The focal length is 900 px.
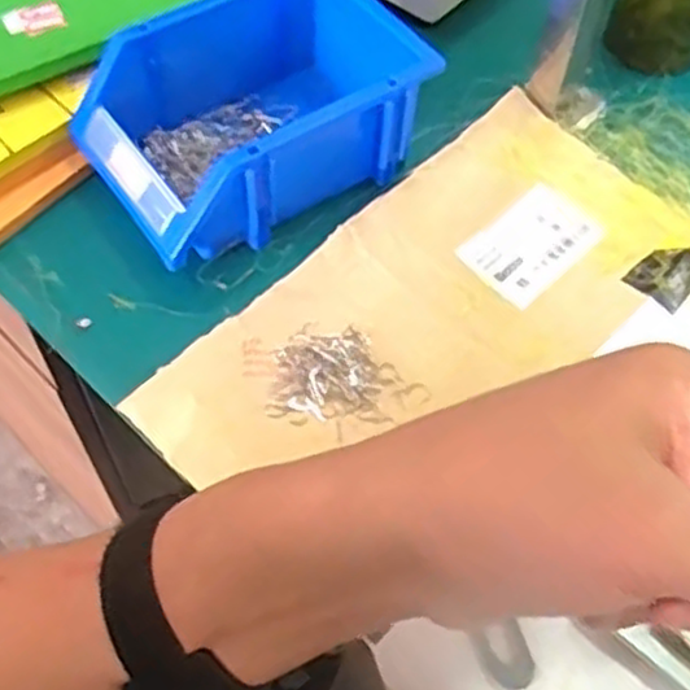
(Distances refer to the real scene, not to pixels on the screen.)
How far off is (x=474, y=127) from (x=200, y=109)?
0.174m

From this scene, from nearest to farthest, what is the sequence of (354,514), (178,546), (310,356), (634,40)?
(354,514)
(178,546)
(310,356)
(634,40)

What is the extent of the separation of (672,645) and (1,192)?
423 millimetres

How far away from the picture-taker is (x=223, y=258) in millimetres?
512

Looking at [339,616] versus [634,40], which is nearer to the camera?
[339,616]

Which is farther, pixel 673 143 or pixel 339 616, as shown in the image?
pixel 673 143

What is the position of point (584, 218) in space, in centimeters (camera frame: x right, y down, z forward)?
(14.2, -7.5, 54.0)

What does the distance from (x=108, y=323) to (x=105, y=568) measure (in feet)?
0.780

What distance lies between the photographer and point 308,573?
0.242 meters

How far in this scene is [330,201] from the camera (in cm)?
53.6

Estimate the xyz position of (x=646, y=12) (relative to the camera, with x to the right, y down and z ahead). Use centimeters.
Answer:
(19.5, -21.6, 59.5)

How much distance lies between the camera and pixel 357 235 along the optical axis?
0.515 metres

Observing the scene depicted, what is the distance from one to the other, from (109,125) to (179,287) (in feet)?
0.342

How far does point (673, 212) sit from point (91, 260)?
33.8 centimetres

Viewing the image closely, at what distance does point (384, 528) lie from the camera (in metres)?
0.228

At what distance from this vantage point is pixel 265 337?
48.1 centimetres

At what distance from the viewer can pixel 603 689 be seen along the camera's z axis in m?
0.395

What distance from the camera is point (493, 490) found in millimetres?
212

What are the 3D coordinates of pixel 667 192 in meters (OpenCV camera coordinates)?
(0.190, -0.090, 0.540)

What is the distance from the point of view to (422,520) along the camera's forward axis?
0.727 ft

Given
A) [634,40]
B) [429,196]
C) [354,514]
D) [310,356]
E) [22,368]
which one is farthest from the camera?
[22,368]

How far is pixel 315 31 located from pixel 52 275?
0.230 meters

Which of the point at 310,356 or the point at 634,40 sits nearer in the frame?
the point at 310,356
